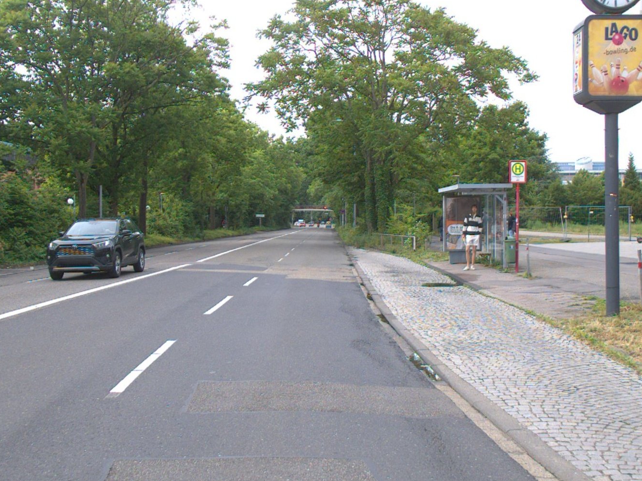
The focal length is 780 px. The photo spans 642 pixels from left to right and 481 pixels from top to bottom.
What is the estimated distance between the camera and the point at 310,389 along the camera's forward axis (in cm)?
726

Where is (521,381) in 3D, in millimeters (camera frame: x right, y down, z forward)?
(1989, 1336, 7829)

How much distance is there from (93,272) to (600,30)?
14543 mm

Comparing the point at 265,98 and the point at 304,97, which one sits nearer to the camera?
the point at 265,98

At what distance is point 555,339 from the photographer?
1043 centimetres

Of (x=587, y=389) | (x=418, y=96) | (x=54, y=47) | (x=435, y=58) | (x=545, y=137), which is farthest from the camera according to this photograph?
(x=545, y=137)

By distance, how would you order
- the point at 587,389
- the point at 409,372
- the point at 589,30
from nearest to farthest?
the point at 587,389 → the point at 409,372 → the point at 589,30

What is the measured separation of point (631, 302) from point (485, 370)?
6.18m

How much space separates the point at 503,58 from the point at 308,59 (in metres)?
13.8

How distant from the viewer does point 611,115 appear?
11.8m

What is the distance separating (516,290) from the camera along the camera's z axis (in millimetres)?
17299

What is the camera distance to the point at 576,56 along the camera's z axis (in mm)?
11927

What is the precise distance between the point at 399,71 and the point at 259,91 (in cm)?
902

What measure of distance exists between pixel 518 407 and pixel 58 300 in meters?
10.3

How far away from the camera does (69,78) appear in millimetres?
39305

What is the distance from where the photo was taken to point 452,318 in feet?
42.6

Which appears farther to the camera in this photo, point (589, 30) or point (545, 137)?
point (545, 137)

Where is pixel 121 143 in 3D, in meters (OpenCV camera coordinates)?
(-11.66, -5.44, 45.08)

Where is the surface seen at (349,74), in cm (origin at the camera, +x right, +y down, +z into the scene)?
(178, -1000, 4890)

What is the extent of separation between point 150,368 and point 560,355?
4691 mm

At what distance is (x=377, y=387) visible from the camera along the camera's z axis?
750 cm

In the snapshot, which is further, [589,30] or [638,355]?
[589,30]

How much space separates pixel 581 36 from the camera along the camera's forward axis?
1176cm
